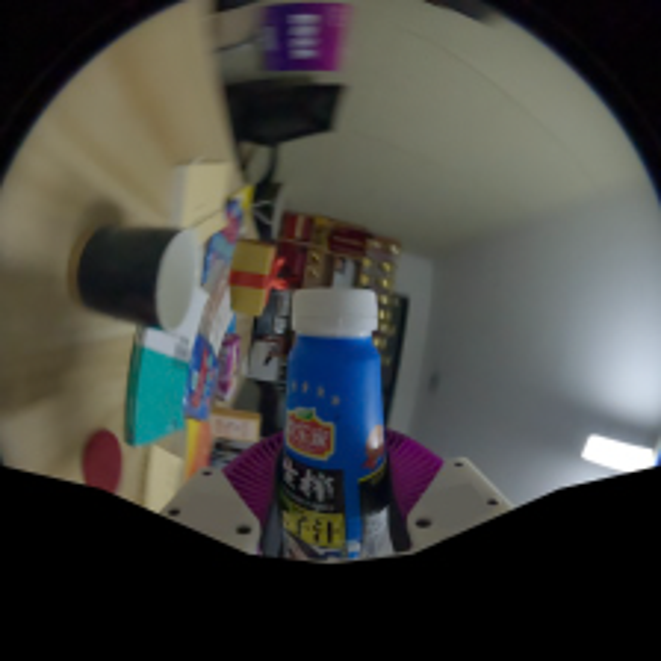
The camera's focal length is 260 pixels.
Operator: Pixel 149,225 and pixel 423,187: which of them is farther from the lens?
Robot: pixel 423,187
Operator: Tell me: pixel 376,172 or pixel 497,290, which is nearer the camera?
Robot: pixel 376,172
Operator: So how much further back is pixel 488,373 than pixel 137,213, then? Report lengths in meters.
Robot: 2.18
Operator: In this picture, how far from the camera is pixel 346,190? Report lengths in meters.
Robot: 2.38
